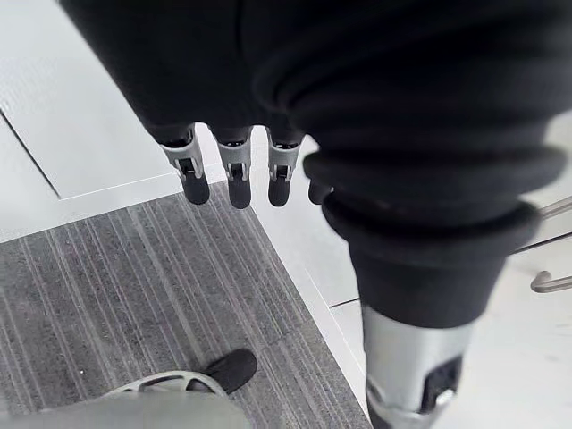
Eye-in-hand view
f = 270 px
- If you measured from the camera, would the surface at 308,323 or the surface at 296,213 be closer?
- the surface at 296,213
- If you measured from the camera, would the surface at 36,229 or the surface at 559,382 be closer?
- the surface at 559,382
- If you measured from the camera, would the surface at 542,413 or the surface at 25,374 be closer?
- the surface at 542,413
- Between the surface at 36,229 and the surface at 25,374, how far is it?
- 26.8cm
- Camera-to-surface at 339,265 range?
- 51.6cm
